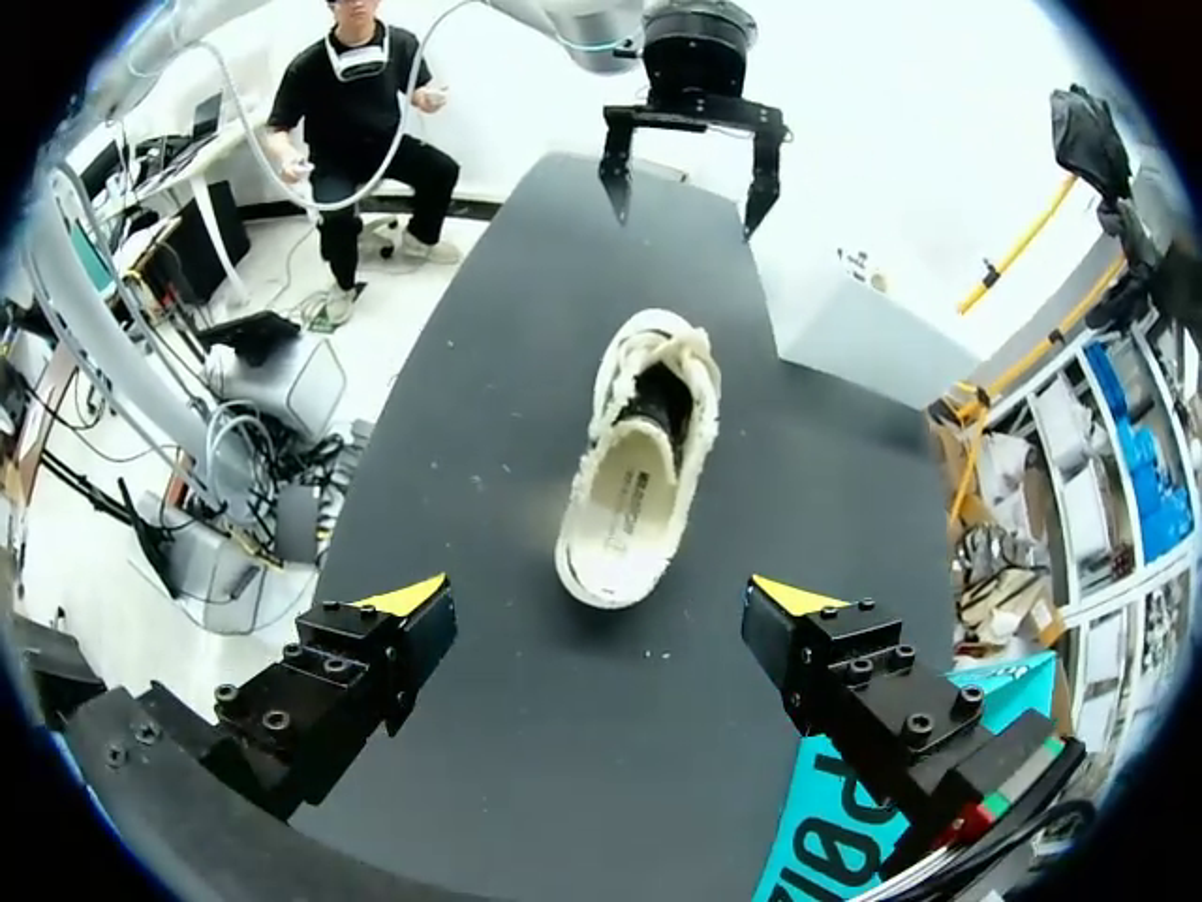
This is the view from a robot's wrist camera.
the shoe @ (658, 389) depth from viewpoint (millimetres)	287
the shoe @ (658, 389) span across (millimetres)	72
